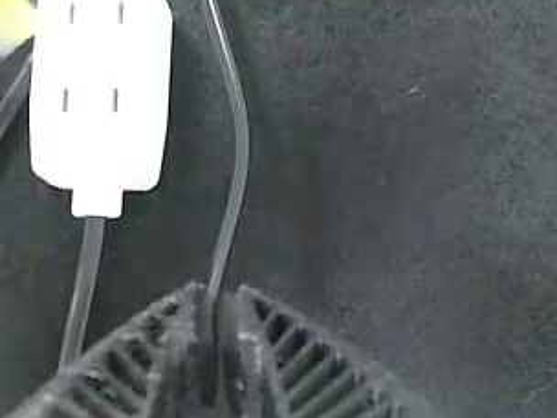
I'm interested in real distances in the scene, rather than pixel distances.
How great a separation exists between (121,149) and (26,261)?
0.039 meters

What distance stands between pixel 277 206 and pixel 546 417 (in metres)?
0.079

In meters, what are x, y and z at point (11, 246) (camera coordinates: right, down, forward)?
(-0.066, 0.009, 0.206)

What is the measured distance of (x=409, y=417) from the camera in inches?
4.03

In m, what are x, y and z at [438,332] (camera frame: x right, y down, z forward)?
(0.037, 0.029, 0.194)

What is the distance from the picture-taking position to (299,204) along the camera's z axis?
20.3 cm

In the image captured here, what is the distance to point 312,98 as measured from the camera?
0.209 meters

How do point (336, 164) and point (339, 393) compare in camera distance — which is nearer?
point (339, 393)

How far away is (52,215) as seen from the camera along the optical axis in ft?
0.678

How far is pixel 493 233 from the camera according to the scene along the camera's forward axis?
199mm

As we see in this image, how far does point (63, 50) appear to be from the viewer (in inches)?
7.62

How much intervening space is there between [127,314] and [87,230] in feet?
0.077

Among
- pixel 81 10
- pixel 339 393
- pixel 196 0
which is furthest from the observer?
pixel 196 0

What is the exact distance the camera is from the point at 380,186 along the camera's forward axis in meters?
0.203

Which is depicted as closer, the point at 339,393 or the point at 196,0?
the point at 339,393

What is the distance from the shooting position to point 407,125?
8.10 inches

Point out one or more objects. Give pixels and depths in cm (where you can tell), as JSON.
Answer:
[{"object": "thin black cable", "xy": [240, 140]}, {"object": "socket", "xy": [103, 76], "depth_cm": 19.2}]

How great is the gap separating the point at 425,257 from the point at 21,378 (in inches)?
3.95
